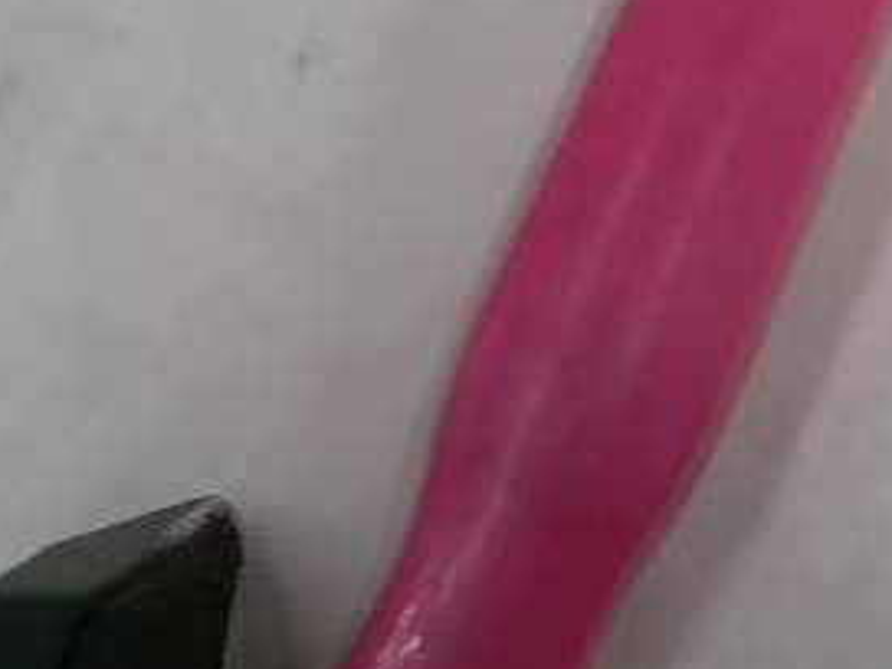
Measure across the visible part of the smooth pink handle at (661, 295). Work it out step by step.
Actual size ≈ 1.9 cm
Edges: (521, 230), (756, 339)
Size in pixels = √((756 − 521)² + (339 − 230)²) = 259 px
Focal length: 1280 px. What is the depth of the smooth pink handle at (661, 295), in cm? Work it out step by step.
Distance = focal length × actual size / size in pixels = 1280 × 1.9 / 259 = 9.4 cm
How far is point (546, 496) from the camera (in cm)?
8.7
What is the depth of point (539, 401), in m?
0.09
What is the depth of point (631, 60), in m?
0.09
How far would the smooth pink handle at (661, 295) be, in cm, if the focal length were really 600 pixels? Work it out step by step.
Distance = focal length × actual size / size in pixels = 600 × 1.9 / 259 = 4.4 cm
